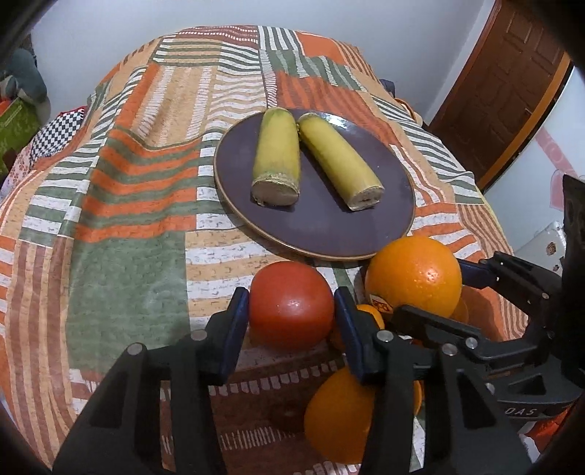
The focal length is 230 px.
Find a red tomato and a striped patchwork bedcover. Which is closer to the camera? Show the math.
Red tomato: at (291, 299), depth ~ 10.3 cm
Striped patchwork bedcover: at (123, 246), depth ~ 13.4 cm
Depths: 10.3 < 13.4
Closer to the camera: red tomato
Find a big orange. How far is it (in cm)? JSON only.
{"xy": [417, 271], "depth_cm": 11.1}
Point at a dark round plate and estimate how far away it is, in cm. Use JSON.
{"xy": [317, 226], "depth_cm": 17.5}
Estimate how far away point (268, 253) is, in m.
0.16
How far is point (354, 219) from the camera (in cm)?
18.8
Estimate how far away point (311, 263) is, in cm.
15.8
